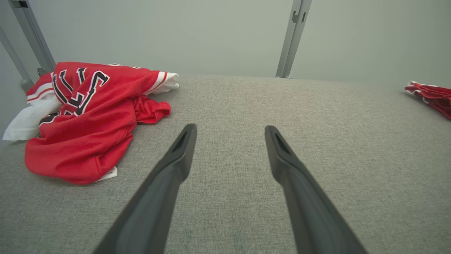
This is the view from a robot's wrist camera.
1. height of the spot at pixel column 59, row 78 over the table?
5.7 centimetres.
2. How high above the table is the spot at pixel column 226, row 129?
0.0 centimetres.
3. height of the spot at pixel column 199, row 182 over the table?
0.0 centimetres.
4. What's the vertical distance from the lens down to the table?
18.1 centimetres.
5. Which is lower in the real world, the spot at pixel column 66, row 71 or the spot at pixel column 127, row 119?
The spot at pixel column 127, row 119.
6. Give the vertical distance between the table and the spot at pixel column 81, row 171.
1.9 centimetres.
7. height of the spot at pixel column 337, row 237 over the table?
12.2 centimetres.
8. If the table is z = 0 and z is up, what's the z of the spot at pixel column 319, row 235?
12.1 centimetres.
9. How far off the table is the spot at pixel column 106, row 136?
2.5 centimetres.
